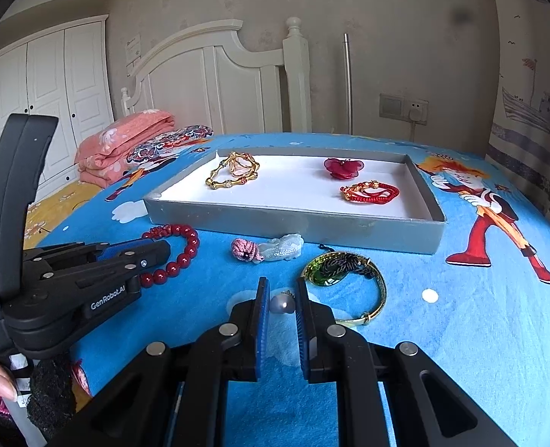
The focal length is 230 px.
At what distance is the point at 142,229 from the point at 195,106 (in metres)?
1.052

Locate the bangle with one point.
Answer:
(350,285)

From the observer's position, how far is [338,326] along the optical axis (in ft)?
0.245

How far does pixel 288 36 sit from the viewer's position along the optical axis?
0.648 metres

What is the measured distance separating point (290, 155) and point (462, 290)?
0.273 m

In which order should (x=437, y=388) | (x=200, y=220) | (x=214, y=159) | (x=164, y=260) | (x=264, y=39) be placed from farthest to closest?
(x=264, y=39) → (x=214, y=159) → (x=200, y=220) → (x=164, y=260) → (x=437, y=388)

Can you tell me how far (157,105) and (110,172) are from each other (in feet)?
1.887

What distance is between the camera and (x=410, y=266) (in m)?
0.153

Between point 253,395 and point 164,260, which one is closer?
point 253,395

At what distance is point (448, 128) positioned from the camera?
0.580 m

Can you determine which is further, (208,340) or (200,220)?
(200,220)

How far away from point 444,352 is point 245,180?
27.3 centimetres

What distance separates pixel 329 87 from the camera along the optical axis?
2.420ft

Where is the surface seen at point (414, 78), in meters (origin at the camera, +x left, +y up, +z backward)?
(-0.457, 0.485, -0.561)

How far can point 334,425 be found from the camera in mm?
75

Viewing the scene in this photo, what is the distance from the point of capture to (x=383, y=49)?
1.835 feet

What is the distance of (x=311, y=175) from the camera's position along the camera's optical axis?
0.296m

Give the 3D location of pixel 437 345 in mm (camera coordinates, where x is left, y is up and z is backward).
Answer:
(-93, -70, -97)
